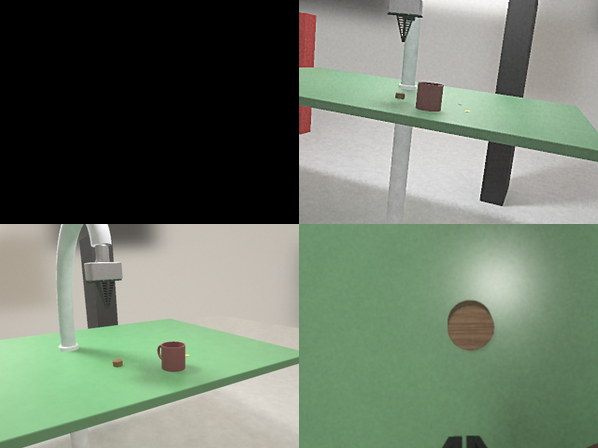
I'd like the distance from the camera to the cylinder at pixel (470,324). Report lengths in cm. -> 29.7
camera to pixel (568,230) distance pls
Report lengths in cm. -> 29.4
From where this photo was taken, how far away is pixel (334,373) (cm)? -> 33.2
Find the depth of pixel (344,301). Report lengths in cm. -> 31.1
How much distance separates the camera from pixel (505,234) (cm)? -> 29.5
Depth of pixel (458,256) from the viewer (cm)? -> 30.0
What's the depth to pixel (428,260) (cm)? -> 30.1
